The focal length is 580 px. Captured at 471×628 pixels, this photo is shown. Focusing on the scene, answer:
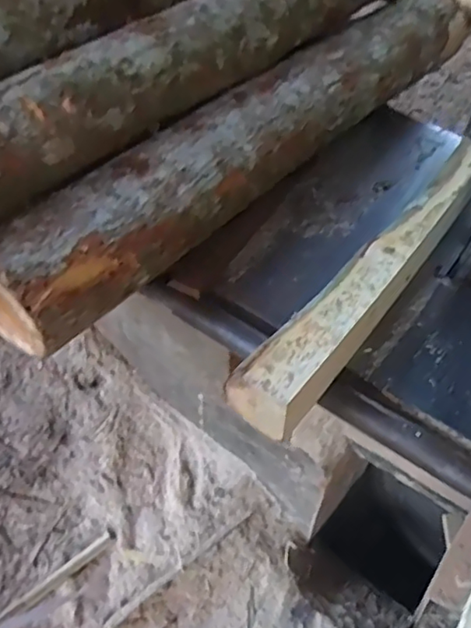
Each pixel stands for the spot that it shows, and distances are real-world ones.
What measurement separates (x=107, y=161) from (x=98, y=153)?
2.7cm

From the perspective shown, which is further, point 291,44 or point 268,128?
point 291,44

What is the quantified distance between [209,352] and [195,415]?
27.3 centimetres

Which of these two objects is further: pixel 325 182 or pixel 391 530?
pixel 391 530

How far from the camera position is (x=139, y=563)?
1330 millimetres

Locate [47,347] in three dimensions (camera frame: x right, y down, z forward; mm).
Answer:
(-231, 42, 754)

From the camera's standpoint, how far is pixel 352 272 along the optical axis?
0.817 metres

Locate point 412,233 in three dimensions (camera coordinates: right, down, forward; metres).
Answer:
(0.268, -0.122, 0.863)

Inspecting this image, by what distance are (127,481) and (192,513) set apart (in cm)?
17.3

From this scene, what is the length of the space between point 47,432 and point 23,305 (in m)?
0.759

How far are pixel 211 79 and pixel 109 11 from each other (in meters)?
0.177

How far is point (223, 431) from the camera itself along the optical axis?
1.339m

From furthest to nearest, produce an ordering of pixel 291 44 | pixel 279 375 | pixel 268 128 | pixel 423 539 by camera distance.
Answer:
pixel 423 539 > pixel 291 44 > pixel 268 128 > pixel 279 375

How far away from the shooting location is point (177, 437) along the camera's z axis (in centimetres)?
143.1

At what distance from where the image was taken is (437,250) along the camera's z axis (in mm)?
960

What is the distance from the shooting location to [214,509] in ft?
4.493

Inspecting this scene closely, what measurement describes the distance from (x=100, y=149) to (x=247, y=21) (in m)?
0.318

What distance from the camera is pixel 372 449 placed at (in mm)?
1102

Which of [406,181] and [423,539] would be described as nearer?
[406,181]

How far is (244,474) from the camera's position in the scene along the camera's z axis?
4.549 ft

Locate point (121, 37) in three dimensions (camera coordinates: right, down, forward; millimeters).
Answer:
(-156, -383, 839)

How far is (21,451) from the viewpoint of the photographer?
54.47 inches

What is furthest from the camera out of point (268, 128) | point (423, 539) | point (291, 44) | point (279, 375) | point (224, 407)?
point (423, 539)
